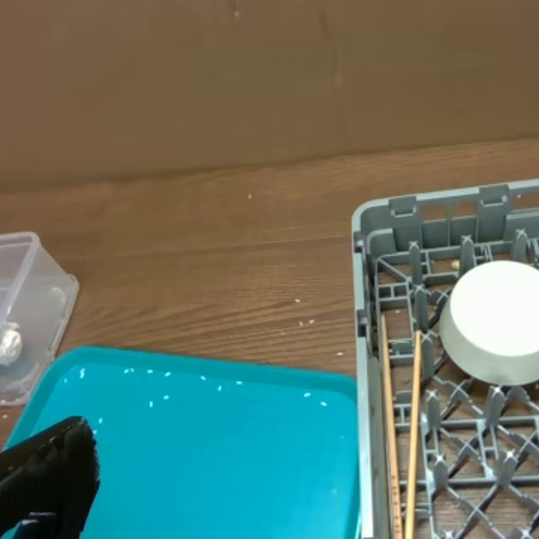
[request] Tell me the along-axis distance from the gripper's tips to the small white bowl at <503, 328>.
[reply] About 290 millimeters, forward only.
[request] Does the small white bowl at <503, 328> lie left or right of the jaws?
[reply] Right!
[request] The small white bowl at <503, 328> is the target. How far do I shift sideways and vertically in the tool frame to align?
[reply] Go 153 millimeters right and 152 millimeters down.
